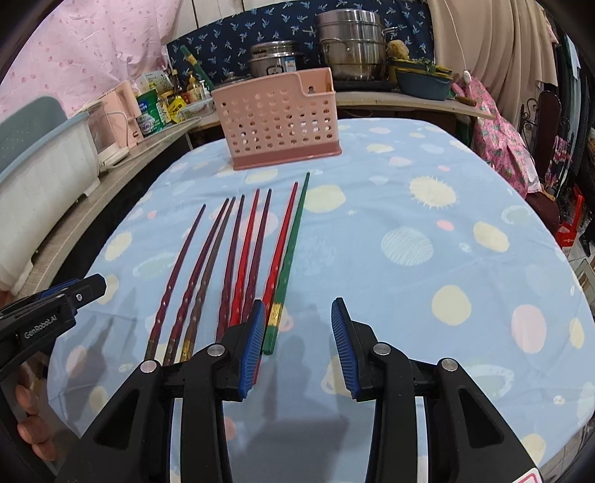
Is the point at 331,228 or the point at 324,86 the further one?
the point at 324,86

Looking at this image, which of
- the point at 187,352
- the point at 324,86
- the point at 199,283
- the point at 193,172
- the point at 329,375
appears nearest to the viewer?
the point at 329,375

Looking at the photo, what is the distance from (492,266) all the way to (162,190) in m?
0.515

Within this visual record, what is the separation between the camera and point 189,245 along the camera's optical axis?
247mm

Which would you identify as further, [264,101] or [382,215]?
[264,101]

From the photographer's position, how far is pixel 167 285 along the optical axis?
207mm

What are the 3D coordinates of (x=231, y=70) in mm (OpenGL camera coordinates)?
(-372, 994, -948)

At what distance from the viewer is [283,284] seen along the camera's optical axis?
185mm

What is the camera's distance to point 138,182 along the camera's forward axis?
460mm

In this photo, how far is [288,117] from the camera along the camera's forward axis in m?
0.309

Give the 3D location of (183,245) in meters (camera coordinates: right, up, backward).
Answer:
(-0.135, 0.005, -0.247)

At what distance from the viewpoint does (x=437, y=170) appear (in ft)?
0.915

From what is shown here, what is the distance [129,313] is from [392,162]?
0.394 meters

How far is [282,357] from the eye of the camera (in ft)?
0.478

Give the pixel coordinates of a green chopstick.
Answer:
(288,260)

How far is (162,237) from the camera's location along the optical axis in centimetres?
26.9

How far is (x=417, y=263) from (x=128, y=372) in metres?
0.276

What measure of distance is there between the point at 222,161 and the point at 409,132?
1.296 ft
